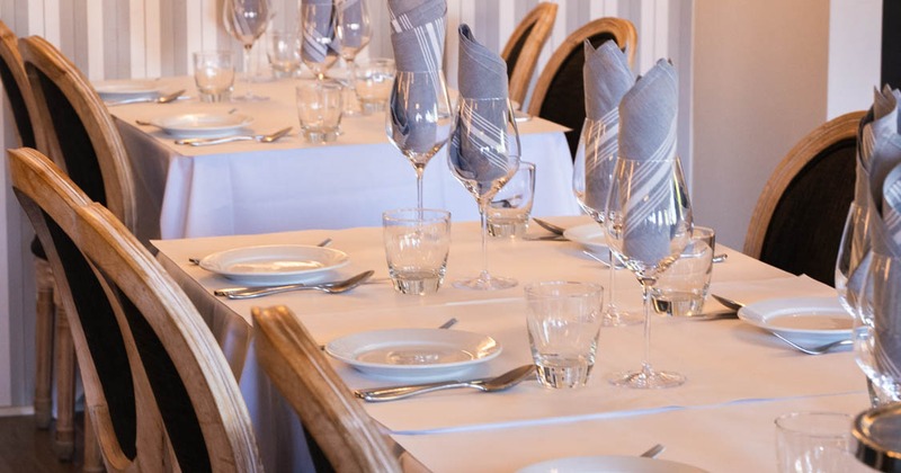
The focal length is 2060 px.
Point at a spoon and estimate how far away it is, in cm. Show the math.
Pixel: (446, 385)
Endpoints: (358, 396), (534, 374)
Apparent span = sqrt((534 - 358)^2 + (396 - 374)^2) = 177 px
Physical span ≈ 16.4 cm
Depth = focal length * physical span / apparent span = 2060 * 16.4 / 177 = 190.9 cm
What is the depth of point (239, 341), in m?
2.149
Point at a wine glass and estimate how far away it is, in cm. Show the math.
Pixel: (648, 240)
Endpoints: (648, 386), (650, 159)
Apparent span = sqrt((650 - 648)^2 + (386 - 159)^2) = 227 px
Physical span ≈ 21.1 cm
Depth = focal length * physical span / apparent span = 2060 * 21.1 / 227 = 191.5 cm
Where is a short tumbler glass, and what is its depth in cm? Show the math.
Pixel: (563, 330)
Endpoints: (563, 386), (564, 282)
Apparent span = sqrt((564 - 563)^2 + (386 - 282)^2) = 104 px
Physical span ≈ 9.7 cm
Depth = focal length * physical span / apparent span = 2060 * 9.7 / 104 = 192.1 cm
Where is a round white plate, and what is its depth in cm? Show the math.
Pixel: (413, 351)
Endpoints: (326, 351), (499, 351)
Apparent span = 499 - 326 = 173 px
Physical span ≈ 17.0 cm
Depth = focal length * physical span / apparent span = 2060 * 17.0 / 173 = 202.4 cm
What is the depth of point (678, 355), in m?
2.019
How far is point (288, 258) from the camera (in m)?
2.478
